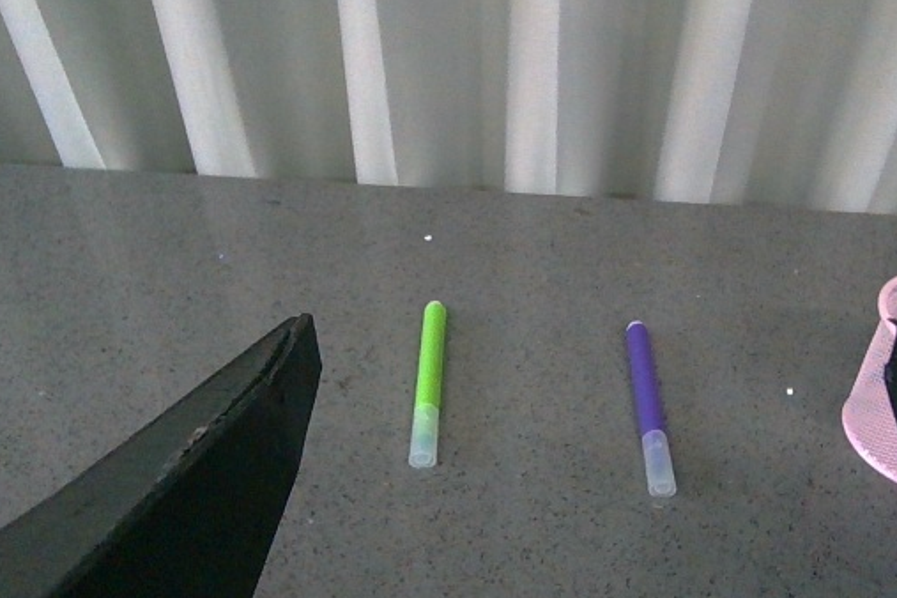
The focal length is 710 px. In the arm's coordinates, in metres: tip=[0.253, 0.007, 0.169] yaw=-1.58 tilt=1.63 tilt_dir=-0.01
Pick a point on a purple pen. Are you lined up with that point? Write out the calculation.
Purple pen: pixel (648, 404)
Spot straight below the gripper: below the image
Error right in the image ~ 0.072 m
Error up in the image ~ 0.261 m
Image right, in the arm's axes = (cos(yaw), sin(yaw)) = (cos(-1.58), sin(-1.58)) = (-0.009, -1.000)
Image up, in the arm's axes = (-sin(yaw), cos(yaw)) = (1.000, -0.009)
Move = error right * image right + error up * image up = 0.072 * (-0.009, -1.000) + 0.261 * (1.000, -0.009) = (0.260, -0.074) m
New position = tip + move = (0.253, 0.007) + (0.260, -0.074) = (0.513, -0.067) m
Distance to move = sqrt(0.260**2 + (-0.074)**2) = 0.270 m
Lined up (within 0.02 m)? 0.270 >= 0.02, so no
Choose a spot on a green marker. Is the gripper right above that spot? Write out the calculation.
Green marker: pixel (429, 391)
Spot straight below the gripper: below the image
Error right in the image ~ -0.067 m
Error up in the image ~ 0.264 m
Image right, in the arm's axes = (cos(yaw), sin(yaw)) = (cos(-1.58), sin(-1.58)) = (-0.009, -1.000)
Image up, in the arm's axes = (-sin(yaw), cos(yaw)) = (1.000, -0.009)
Move = error right * image right + error up * image up = -0.067 * (-0.009, -1.000) + 0.264 * (1.000, -0.009) = (0.265, 0.065) m
New position = tip + move = (0.253, 0.007) + (0.265, 0.065) = (0.518, 0.072) m
Distance to move = sqrt(0.265**2 + 0.065**2) = 0.273 m
Lined up (within 0.02 m)? 0.273 >= 0.02, so no
